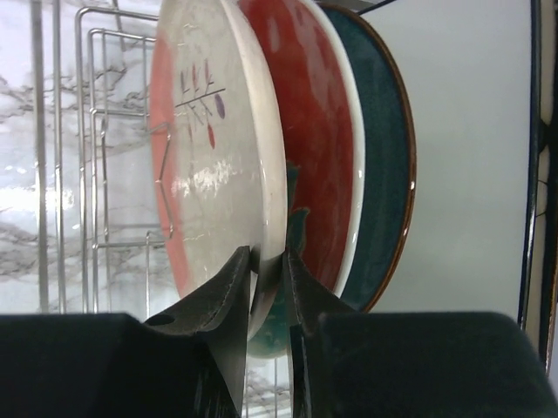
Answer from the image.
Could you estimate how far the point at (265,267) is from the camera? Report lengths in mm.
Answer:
139 mm
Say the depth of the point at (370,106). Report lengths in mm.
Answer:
157 mm
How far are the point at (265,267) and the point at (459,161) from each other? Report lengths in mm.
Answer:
131 mm
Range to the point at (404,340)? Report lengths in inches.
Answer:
1.3 in
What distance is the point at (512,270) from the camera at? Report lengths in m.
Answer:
0.174 m
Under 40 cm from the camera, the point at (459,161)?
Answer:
yes
